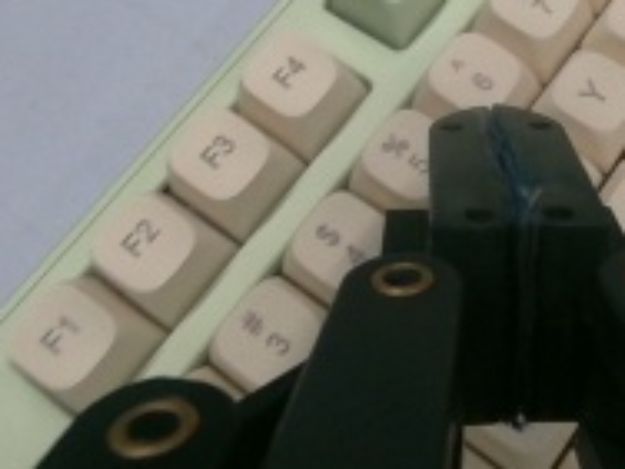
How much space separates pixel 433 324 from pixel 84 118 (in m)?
0.14

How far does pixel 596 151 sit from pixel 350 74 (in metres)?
0.05

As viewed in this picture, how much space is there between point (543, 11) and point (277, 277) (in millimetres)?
67

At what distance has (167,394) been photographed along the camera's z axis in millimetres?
70

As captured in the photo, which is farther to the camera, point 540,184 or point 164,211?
point 164,211

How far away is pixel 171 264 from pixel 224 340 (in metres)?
0.02

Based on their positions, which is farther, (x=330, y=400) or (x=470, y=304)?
(x=470, y=304)

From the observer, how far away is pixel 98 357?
0.12 meters

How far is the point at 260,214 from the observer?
0.13 meters

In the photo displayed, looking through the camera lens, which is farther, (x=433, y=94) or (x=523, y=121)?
(x=433, y=94)

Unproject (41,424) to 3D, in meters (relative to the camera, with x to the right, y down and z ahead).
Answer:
(-0.043, 0.031, 0.129)

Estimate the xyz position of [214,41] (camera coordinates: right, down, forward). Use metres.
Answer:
(-0.024, -0.049, 0.189)

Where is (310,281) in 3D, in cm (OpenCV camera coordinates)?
(0.0, 0.7, 11.9)

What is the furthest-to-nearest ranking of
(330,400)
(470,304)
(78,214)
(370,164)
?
(78,214) → (370,164) → (470,304) → (330,400)

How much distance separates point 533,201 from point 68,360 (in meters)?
0.08

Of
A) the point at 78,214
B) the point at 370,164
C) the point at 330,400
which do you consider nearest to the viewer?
the point at 330,400

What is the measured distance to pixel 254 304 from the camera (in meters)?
0.12

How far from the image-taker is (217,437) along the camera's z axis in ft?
0.21

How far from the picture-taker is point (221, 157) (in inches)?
5.02

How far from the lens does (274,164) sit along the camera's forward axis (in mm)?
128

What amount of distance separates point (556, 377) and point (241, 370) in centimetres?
5.1

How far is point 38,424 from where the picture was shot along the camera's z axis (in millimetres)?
129

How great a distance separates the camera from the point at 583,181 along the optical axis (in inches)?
3.41
